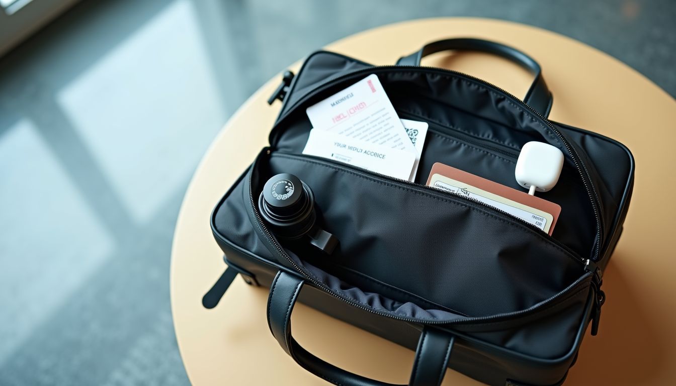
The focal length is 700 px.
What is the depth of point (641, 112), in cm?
80.4
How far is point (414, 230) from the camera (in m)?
0.66
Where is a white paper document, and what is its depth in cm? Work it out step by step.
Position in the image: (361, 153)
Opposite edges: (308, 140), (412, 166)
Apparent size = √((412 − 308)² + (166 − 140)²) = 107 px
Actual size ≈ 11.0 cm
Depth = focal length × actual size / apparent size = 700 × 11.0 / 107 = 72.0 cm
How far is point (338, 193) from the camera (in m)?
0.70
